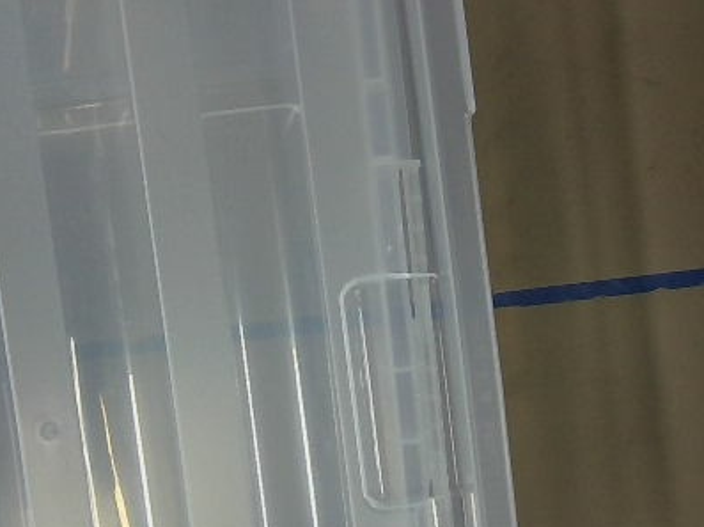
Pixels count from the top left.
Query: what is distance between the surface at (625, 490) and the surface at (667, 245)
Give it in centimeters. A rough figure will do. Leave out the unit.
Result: 15
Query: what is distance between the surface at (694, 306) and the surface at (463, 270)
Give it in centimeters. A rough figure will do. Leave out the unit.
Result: 22
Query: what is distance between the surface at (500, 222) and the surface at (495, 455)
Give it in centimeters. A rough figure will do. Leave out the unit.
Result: 19
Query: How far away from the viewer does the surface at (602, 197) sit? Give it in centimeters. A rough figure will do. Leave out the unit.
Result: 48
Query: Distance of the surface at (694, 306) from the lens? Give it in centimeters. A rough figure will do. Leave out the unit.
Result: 47
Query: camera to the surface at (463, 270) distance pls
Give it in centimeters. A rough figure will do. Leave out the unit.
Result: 32
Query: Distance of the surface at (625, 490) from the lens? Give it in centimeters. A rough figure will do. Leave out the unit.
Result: 47
